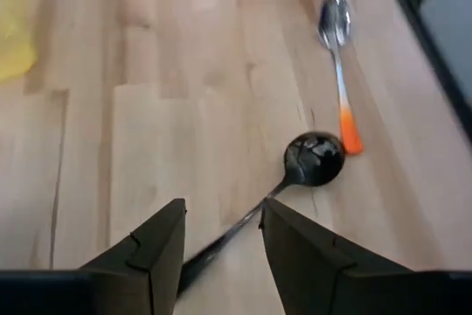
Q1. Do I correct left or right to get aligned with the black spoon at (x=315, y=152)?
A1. Right, judging by the image.

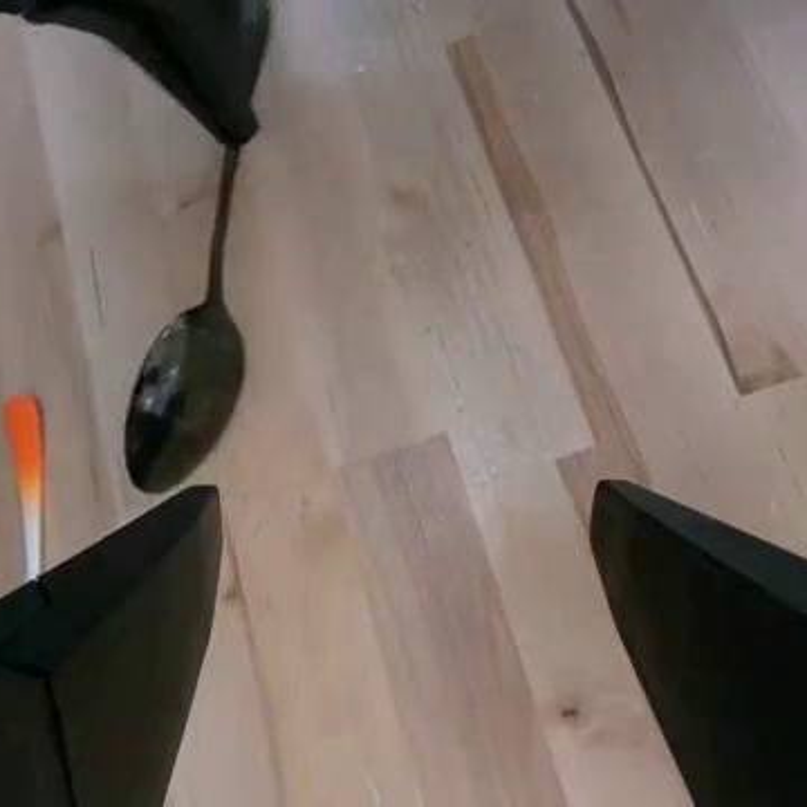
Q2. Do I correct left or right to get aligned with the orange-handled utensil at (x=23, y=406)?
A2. Left, judging by the image.

